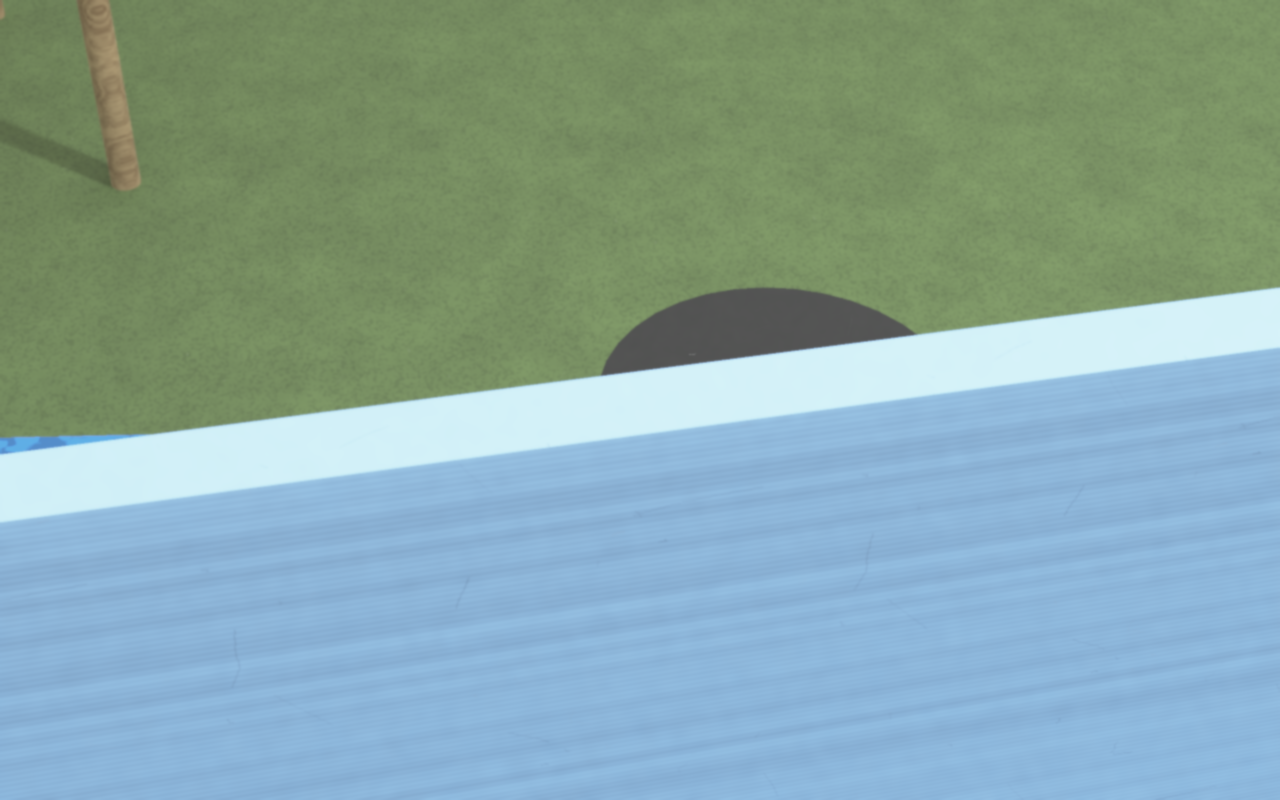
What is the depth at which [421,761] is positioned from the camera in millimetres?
171

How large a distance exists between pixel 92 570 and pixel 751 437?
0.054 metres

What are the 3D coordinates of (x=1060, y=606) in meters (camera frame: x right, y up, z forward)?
(0.040, -0.020, 0.178)

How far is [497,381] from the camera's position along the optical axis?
5.256 feet

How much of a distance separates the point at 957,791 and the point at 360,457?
0.263 ft

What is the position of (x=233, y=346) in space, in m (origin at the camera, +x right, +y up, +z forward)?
(-0.353, 0.046, 1.629)

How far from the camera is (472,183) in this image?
1.827 meters

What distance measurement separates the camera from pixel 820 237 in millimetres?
1774

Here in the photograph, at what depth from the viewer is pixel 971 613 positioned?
0.176 metres

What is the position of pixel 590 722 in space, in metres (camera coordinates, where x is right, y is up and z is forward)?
(-0.005, -0.030, 0.173)

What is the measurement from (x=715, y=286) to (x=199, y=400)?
0.471 m

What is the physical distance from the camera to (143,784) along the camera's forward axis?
0.165m

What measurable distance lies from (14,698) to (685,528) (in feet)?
0.188

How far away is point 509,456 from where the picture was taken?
0.490 ft

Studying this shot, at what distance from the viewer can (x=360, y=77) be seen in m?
1.971

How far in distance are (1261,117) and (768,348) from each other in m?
1.850

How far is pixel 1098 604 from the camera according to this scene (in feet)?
0.588

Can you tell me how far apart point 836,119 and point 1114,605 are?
1786mm
